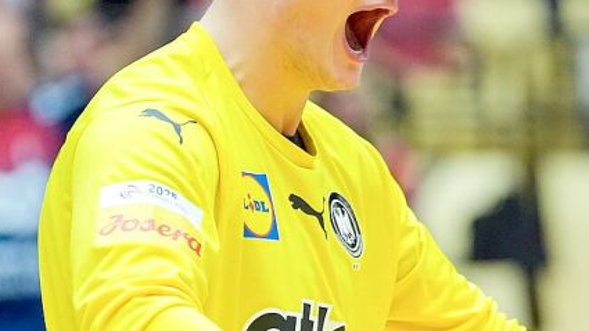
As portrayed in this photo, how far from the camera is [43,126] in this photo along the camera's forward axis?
16.0m

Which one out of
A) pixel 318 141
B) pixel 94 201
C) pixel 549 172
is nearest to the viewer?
pixel 94 201

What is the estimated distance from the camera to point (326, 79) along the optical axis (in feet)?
22.3

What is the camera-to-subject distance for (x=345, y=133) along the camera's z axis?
24.5 ft

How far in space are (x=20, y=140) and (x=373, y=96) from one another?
3.52 m

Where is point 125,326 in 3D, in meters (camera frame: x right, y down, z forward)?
(-0.24, 0.23, 5.62)

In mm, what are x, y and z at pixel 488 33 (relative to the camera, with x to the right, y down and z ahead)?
(1041, -706, 20875)

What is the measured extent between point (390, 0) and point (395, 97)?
42.2ft

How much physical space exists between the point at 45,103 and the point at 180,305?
35.0ft

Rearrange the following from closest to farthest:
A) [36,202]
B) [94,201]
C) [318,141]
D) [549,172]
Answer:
[94,201] < [318,141] < [36,202] < [549,172]

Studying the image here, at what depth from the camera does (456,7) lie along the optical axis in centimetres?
2021

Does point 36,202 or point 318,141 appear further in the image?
point 36,202

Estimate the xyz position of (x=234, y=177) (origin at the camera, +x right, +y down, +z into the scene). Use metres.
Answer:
(-0.10, 0.02, 6.54)

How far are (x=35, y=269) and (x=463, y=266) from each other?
9.80 ft

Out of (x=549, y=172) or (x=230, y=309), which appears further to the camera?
(x=549, y=172)

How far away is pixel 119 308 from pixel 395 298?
6.21 feet

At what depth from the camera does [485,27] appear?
20.9 meters

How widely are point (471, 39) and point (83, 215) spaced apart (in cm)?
1463

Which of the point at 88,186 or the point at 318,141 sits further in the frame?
the point at 318,141

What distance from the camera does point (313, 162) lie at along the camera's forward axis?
23.1 ft

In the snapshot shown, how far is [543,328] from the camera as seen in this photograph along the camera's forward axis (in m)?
18.2

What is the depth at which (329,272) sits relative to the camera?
6.84m

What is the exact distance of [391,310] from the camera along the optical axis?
751 centimetres
